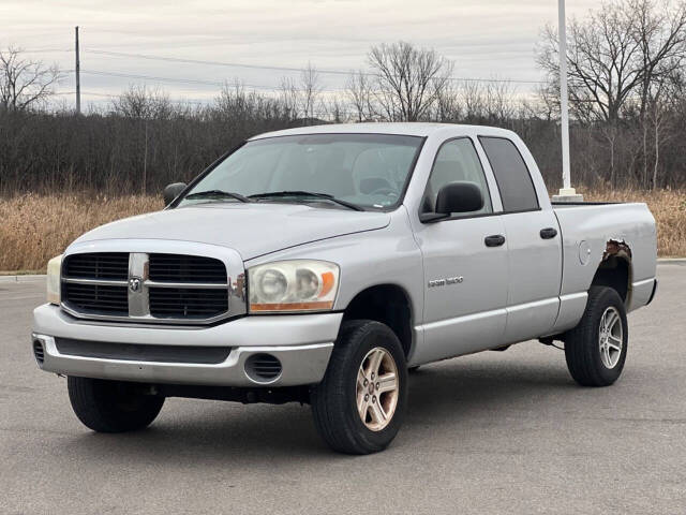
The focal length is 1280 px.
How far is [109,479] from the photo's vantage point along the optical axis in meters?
6.70

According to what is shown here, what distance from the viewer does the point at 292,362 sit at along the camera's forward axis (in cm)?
662

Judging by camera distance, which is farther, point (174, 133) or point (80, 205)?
point (174, 133)

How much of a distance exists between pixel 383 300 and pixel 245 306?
3.99 feet

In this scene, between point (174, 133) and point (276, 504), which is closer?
point (276, 504)

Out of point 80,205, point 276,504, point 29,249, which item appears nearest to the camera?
point 276,504

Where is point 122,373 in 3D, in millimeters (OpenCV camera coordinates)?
(-1175, 621, 6848)

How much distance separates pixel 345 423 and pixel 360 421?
128 millimetres

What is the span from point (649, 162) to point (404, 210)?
48254mm

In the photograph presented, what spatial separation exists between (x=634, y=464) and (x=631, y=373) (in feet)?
11.8

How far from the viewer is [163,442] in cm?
776

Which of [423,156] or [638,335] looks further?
[638,335]

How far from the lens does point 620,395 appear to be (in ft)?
30.8

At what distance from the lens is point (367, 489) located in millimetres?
6336

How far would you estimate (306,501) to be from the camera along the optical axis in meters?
6.11

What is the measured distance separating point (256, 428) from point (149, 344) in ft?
5.25

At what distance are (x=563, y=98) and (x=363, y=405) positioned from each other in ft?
80.3

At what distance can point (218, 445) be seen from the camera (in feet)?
24.9

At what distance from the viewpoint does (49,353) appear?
7180 millimetres

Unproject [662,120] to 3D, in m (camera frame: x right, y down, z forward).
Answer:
(13.00, -5.55, 52.16)

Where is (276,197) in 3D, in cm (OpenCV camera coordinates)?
(-42, -37, 800)

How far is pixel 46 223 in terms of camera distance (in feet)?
77.0

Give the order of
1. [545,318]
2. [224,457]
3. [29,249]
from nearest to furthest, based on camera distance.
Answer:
1. [224,457]
2. [545,318]
3. [29,249]
